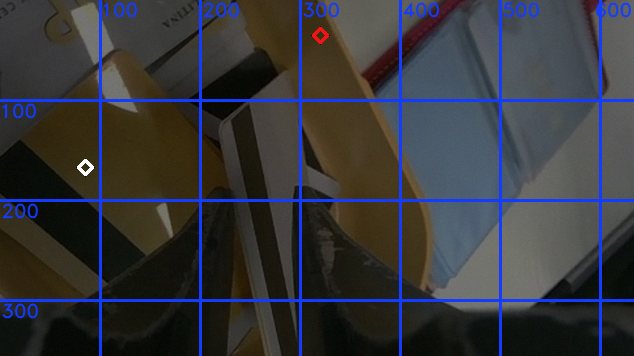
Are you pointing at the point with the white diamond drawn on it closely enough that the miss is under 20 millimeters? No.
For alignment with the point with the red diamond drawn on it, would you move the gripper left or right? Right.
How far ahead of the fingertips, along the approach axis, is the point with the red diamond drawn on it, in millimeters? About 33 millimeters.
